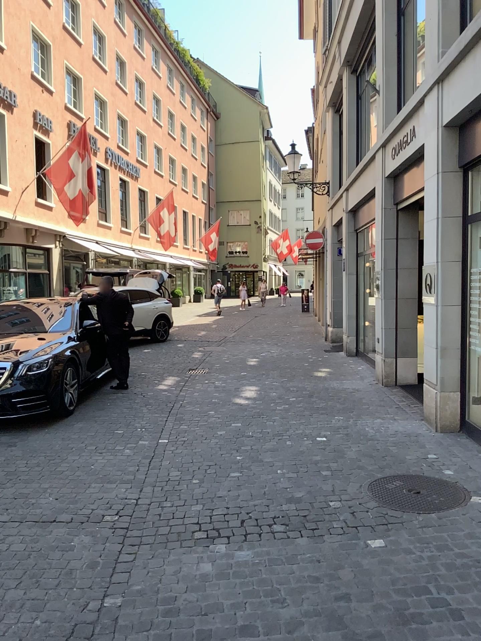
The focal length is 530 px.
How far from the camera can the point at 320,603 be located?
2.63 meters

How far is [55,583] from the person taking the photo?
2.87 metres

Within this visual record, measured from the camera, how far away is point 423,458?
15.2 feet

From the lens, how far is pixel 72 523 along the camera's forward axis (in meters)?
3.57

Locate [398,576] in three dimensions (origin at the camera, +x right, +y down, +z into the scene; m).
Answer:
(0.84, 1.37, 2.85)

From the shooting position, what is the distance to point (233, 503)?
3.84 metres

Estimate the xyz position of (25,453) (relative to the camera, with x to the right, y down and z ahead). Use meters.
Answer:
(-1.99, 1.24, 4.91)

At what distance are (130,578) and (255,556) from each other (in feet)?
2.34

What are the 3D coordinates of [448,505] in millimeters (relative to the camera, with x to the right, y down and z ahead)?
(1424, 1289, 3678)

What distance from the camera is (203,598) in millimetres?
2709

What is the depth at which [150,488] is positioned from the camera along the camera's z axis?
4.14m

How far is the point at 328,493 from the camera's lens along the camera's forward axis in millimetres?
3982

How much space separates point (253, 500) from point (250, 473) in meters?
0.54

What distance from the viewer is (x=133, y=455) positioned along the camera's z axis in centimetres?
487
